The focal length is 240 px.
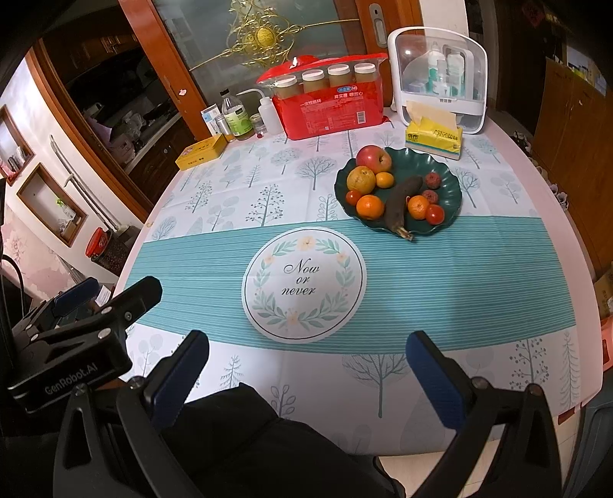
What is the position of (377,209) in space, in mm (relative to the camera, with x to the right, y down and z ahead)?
(108, -84, 343)

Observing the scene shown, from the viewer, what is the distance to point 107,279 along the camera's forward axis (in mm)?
1112

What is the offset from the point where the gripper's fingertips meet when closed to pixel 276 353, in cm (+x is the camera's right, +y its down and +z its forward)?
(-4.6, 9.2, 18.5)

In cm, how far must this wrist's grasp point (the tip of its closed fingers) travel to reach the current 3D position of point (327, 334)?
19.4

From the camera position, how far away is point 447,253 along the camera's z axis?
323 mm

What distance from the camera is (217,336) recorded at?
0.35 metres

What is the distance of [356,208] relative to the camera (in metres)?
0.36

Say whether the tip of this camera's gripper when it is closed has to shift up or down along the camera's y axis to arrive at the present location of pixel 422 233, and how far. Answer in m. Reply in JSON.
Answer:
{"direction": "up", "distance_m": 0.083}

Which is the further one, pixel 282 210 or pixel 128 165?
pixel 128 165

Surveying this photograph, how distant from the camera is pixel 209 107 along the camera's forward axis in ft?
2.21

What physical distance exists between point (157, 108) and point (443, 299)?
2.39 meters

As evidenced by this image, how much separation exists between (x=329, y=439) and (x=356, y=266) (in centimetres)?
25.3

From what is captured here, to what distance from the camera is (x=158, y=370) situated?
7.6cm

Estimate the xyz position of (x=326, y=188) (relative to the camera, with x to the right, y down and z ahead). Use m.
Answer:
(0.039, -0.155, 0.465)

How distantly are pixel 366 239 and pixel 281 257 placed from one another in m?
0.15

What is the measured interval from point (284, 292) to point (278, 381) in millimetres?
138

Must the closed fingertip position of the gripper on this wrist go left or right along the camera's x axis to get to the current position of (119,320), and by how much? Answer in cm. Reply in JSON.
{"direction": "left", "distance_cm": 9.7}

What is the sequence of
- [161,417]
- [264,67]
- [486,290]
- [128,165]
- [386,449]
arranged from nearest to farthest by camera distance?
1. [161,417]
2. [386,449]
3. [486,290]
4. [264,67]
5. [128,165]

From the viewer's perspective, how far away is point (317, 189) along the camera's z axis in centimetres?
47.0

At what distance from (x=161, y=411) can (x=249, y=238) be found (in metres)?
0.40

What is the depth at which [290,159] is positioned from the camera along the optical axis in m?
0.56

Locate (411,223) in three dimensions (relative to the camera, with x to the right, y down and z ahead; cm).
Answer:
(17.0, -6.6, 35.3)

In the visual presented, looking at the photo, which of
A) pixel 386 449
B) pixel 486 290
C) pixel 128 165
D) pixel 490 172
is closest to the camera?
pixel 386 449

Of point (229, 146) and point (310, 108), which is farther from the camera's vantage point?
point (229, 146)

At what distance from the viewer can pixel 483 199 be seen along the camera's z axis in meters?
0.35

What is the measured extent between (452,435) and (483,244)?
0.30m

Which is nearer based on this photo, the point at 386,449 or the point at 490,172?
the point at 386,449
